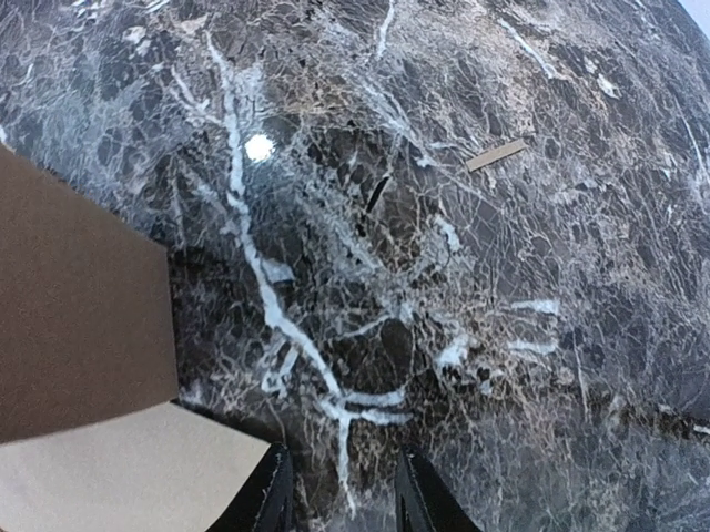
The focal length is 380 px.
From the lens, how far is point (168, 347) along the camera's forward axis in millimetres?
134

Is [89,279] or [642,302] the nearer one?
[89,279]

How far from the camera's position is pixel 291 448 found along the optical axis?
0.136 metres

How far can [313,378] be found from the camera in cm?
13.9

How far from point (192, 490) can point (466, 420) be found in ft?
0.385

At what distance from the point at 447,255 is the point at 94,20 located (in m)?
0.240

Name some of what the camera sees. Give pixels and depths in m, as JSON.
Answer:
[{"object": "small tan scrap", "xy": [496, 154], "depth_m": 0.148}, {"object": "box", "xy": [78, 333], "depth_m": 0.079}]

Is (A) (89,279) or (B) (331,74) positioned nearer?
(A) (89,279)

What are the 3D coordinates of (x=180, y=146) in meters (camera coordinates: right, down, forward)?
(-0.072, -0.052, 0.150)

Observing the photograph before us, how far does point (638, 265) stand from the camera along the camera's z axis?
14.4cm

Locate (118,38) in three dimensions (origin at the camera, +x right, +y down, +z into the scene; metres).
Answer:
(-0.126, -0.127, 0.159)

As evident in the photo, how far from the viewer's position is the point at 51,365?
6.6cm

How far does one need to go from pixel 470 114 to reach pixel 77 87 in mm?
203

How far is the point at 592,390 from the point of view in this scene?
13.7 cm

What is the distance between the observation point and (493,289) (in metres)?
0.143

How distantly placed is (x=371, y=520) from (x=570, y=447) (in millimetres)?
92

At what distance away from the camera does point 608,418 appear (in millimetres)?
136
